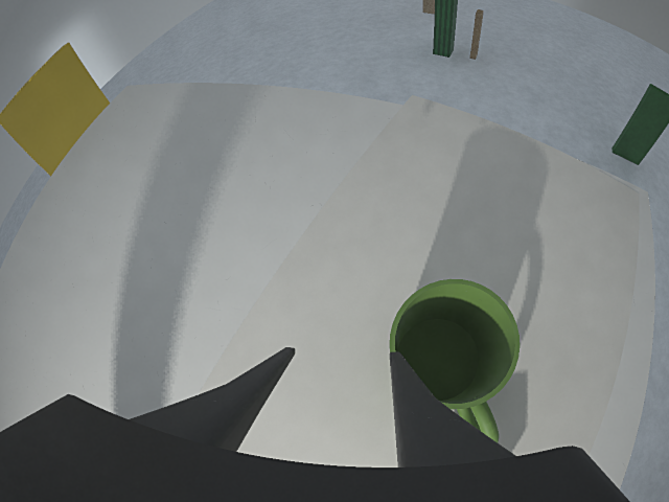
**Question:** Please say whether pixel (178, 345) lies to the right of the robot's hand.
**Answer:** no

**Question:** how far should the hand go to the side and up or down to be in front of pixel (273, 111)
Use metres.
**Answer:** left by 0.133 m, then up by 0.233 m

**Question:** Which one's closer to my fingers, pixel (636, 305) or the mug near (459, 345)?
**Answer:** the mug near (459, 345)

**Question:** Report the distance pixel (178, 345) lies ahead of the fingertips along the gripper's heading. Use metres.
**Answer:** 0.114 m

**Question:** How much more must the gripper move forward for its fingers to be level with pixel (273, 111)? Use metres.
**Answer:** 0.273 m

